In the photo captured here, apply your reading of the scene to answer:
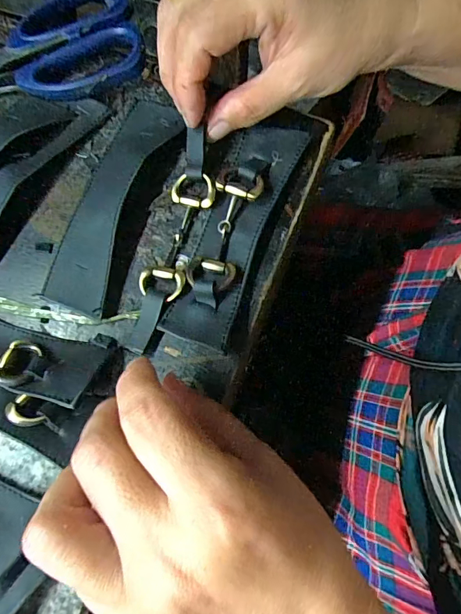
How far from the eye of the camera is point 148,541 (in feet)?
0.425

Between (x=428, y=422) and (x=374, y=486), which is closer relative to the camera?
(x=428, y=422)

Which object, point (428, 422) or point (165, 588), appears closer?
point (165, 588)

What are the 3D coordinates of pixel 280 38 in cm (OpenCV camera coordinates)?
(2.4, -12.7, 19.5)

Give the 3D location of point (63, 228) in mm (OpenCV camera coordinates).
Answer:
(-94, -44, 233)

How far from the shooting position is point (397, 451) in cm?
27.3

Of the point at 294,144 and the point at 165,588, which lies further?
the point at 294,144

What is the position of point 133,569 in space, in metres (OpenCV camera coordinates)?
(-0.030, 0.082, 0.129)

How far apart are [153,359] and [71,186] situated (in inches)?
4.45

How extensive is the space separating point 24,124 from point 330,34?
17.3 centimetres

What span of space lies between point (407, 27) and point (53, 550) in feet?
0.893

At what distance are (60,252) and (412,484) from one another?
25.4cm

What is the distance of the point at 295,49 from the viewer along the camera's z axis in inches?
7.79

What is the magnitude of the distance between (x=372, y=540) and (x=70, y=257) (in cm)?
27.5

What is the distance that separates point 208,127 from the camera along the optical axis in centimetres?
22.7

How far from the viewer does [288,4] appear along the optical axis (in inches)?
7.17

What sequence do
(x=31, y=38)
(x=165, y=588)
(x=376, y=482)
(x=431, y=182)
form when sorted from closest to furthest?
1. (x=165, y=588)
2. (x=31, y=38)
3. (x=376, y=482)
4. (x=431, y=182)

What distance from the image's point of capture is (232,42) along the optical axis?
191mm

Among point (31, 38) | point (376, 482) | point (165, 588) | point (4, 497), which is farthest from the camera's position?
point (376, 482)

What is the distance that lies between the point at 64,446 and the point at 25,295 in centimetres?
8.6

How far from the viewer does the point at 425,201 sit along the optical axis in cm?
78.1

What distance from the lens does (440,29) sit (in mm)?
216

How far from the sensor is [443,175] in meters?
0.748
